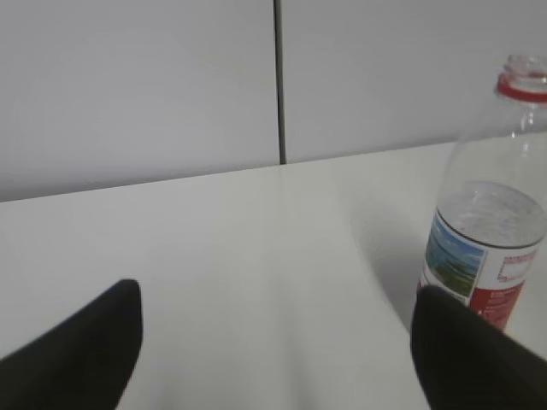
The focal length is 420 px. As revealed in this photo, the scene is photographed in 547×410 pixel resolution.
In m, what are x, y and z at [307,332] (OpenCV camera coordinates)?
(0.027, 0.113, 0.335)

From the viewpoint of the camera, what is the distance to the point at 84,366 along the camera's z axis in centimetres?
8.6

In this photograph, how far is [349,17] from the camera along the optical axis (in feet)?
1.554

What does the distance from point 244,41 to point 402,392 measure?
0.374 m

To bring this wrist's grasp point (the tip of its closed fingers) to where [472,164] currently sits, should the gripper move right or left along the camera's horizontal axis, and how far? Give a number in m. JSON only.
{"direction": "right", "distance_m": 0.111}

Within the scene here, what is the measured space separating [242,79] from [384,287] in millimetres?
283

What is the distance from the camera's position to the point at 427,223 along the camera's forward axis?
17.39 inches

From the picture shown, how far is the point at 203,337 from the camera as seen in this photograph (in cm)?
33.4

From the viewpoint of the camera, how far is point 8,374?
0.073 metres

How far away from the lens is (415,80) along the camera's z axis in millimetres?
535

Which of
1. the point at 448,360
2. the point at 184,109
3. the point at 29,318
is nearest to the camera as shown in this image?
the point at 448,360

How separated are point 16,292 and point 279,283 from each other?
237 mm

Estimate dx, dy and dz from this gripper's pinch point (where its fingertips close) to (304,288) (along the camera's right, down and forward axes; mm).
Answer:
(25, 55, 253)

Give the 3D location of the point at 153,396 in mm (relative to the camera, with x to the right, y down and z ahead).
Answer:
(-84, 143, 295)

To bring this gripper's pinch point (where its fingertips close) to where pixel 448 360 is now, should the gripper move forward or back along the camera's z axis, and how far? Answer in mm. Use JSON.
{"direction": "back", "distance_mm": 22}

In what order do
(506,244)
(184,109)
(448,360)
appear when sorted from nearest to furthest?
(448,360) → (506,244) → (184,109)

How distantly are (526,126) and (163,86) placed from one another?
379 millimetres

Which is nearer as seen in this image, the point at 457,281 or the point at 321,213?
the point at 457,281

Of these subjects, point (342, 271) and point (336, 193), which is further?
point (336, 193)

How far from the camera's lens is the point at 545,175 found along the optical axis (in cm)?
22.6

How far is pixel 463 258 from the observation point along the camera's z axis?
0.253 m

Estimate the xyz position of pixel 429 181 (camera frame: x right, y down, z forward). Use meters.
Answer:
(0.187, -0.011, 0.507)

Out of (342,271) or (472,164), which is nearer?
(472,164)

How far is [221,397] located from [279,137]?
13.10 inches

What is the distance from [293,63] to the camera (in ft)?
1.614

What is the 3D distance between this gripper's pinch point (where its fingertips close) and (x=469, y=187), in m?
0.169

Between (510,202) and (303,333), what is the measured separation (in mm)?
181
